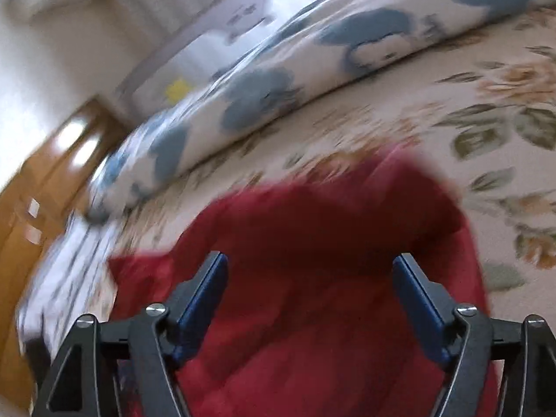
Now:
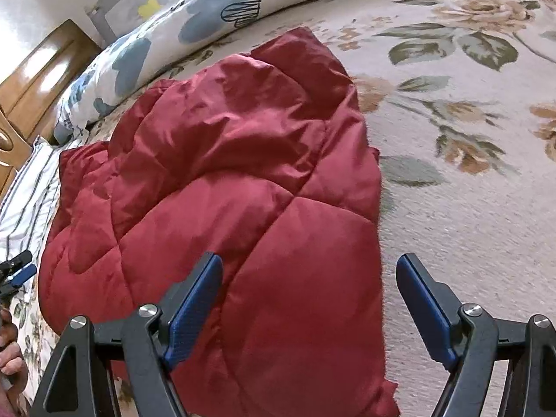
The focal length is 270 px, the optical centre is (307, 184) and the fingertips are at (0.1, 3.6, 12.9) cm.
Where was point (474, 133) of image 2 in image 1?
[545, 227]
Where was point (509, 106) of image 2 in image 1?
out of view
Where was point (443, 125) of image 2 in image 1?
[518, 223]
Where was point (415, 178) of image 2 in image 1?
[501, 283]
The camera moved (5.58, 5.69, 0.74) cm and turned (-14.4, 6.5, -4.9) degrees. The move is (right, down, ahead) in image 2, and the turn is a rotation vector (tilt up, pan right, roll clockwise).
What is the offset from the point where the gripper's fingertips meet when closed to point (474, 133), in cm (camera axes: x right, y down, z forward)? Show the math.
In image 1: (545, 227)
Lens distortion: too large to triangulate
Depth by eye ≈ 20.9 cm
Right of the camera ≈ 15.3 cm
Down from the camera ≈ -4.6 cm
Offset = (right, down, depth) − fingertips = (15.3, -4.6, 20.9) − (0.1, 3.6, 12.9) = (15.2, -8.2, 8.0) cm
If I closed now, would that point be between the fingertips? no
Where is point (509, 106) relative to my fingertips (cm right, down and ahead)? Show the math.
In image 1: out of view, so can't triangulate
Depth by eye ≈ 20.6 cm
Right of the camera ≈ 20.4 cm
Down from the camera ≈ -7.8 cm
Offset = (right, down, depth) − fingertips = (20.4, -7.8, 20.6) − (0.1, 3.6, 12.9) = (20.3, -11.4, 7.7) cm
If I closed now, would that point be between the fingertips? no
